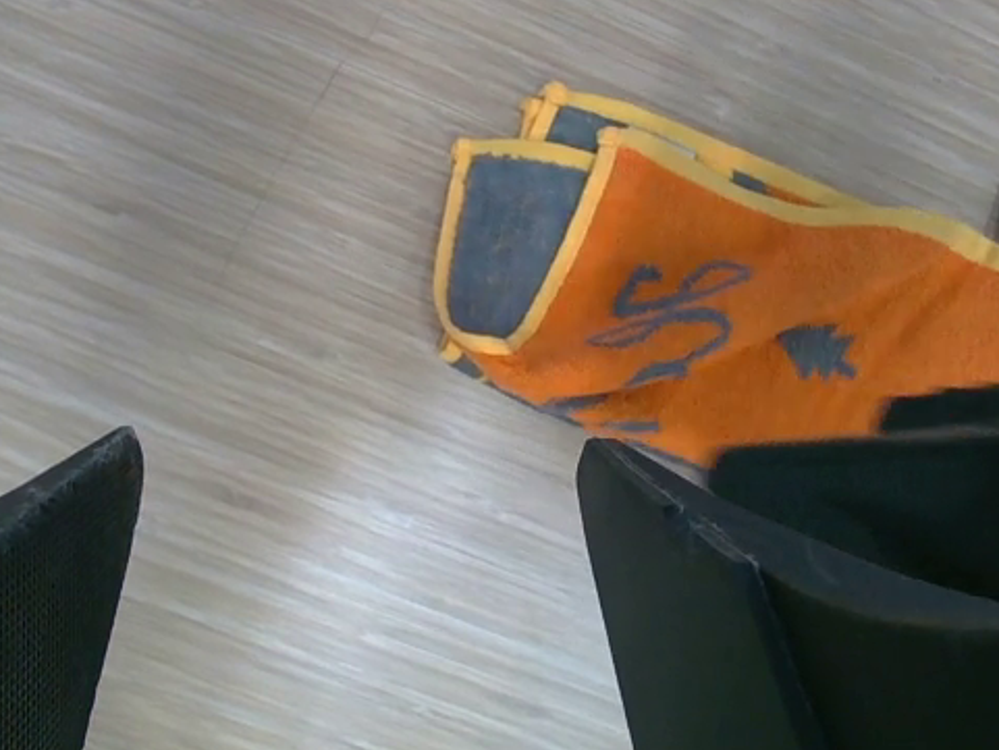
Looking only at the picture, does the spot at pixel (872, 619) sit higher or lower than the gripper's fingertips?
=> lower
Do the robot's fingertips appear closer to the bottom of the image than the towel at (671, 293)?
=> yes
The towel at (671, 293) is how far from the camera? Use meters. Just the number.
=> 0.328
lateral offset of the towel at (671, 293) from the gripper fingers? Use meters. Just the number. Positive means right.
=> +0.119
